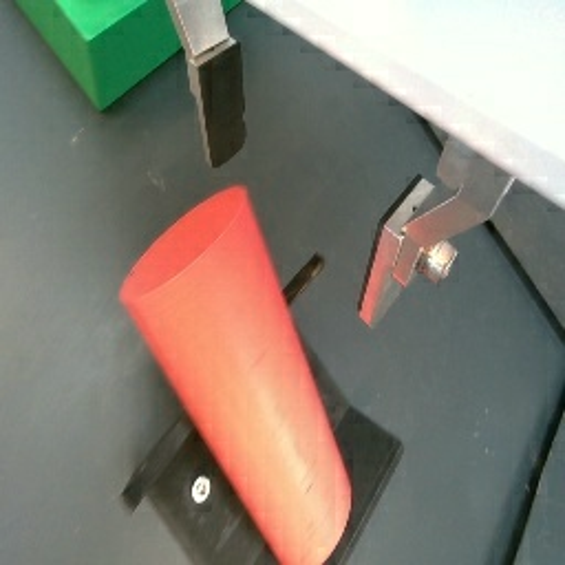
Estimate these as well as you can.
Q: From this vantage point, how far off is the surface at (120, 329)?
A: about 210 millimeters
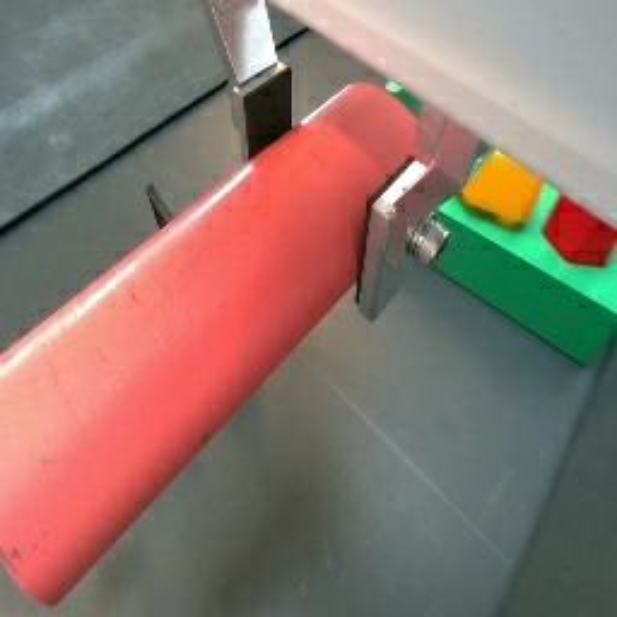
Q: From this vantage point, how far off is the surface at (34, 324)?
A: about 341 millimeters
